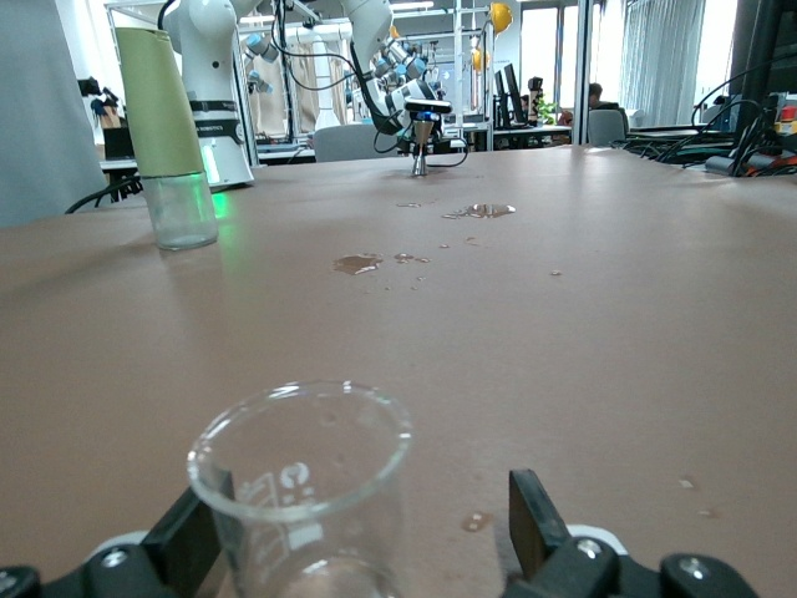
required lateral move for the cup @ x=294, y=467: Left.
